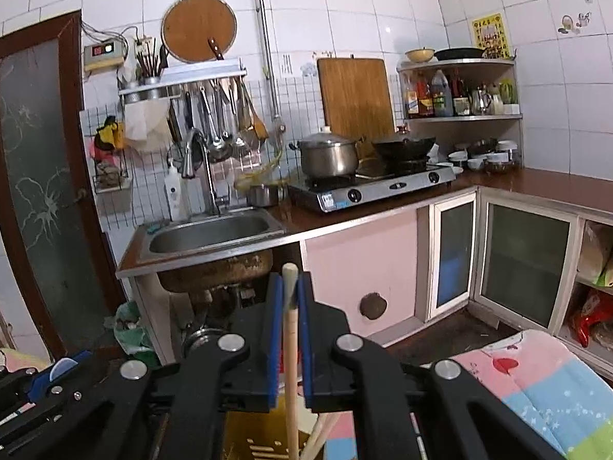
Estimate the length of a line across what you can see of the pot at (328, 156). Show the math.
Real span ≈ 25.2 cm
Opposite edges: (302, 169), (356, 142)
Apparent span = √((356 − 302)² + (169 − 142)²) = 60 px
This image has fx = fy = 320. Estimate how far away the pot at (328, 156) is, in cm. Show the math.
Distance from the camera = focal length × real span / apparent span = 320 × 25.2 / 60 = 134.4 cm
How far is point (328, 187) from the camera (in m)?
1.22
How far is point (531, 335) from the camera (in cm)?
34.4
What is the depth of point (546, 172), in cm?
134.6
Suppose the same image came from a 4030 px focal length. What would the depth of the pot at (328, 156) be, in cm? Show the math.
Distance from the camera = focal length × real span / apparent span = 4030 × 25.2 / 60 = 1692.6 cm
